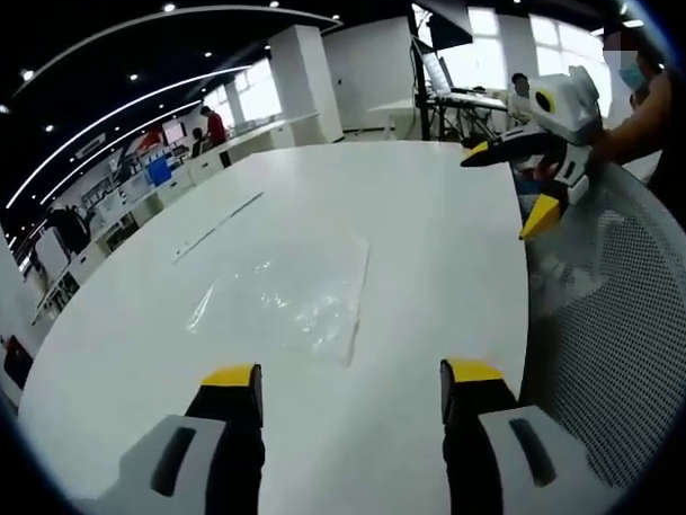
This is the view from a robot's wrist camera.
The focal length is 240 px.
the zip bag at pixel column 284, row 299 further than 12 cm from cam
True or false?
True
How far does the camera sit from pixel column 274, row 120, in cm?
435.4 cm or so.
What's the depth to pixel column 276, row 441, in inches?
6.0 in or so.
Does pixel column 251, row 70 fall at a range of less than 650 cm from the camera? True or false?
True
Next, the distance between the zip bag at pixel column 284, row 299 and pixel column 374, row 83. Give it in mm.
Somewhere around 5065 mm.
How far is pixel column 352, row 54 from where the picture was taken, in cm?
Looks like 355.3 cm.
